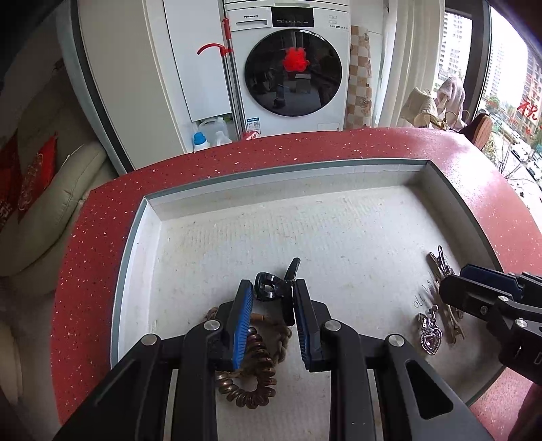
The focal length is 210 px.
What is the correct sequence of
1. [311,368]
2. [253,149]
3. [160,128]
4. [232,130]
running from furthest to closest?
[232,130]
[160,128]
[253,149]
[311,368]

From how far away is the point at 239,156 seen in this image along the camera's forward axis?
243 mm

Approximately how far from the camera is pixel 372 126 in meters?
1.126

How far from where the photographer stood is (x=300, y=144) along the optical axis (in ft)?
0.823

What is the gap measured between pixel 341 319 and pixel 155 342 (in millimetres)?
108

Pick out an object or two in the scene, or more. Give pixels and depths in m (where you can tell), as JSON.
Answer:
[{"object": "white tray", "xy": [237, 237], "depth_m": 0.166}, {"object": "braided band", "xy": [281, 336]}, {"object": "brown spiral hair tie", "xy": [252, 373]}]

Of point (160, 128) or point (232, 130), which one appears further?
point (232, 130)

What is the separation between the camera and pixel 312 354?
0.066 meters

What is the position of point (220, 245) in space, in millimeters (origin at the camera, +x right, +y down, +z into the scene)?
(-43, 11, 163)

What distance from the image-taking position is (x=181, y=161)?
248 millimetres

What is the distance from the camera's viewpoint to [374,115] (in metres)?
1.073

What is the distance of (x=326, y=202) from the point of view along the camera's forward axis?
0.593ft

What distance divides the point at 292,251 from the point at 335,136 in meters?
0.195

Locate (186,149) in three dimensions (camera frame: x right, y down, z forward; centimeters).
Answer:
(-36.3, -34.4, 77.2)

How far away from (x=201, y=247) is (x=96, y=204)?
0.718ft

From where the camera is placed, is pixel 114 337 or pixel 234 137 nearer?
pixel 114 337

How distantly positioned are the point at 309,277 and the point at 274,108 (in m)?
1.038

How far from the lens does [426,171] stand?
0.565 ft
